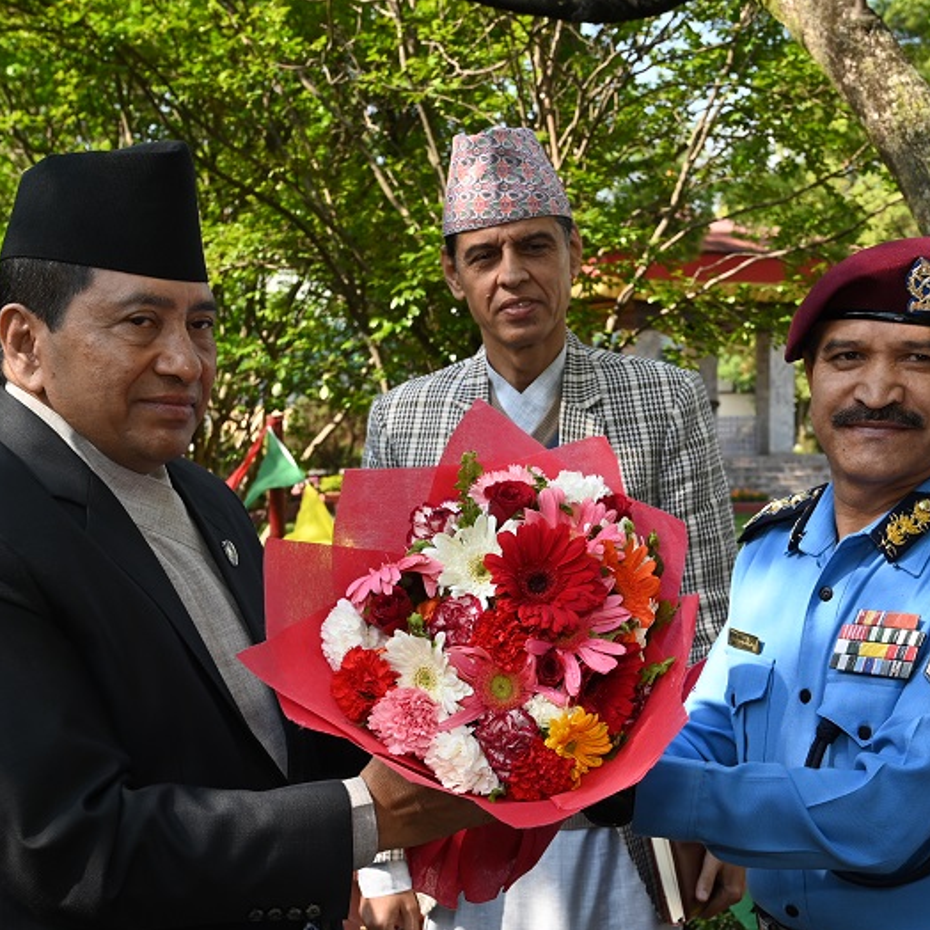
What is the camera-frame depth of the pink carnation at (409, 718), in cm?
213.1
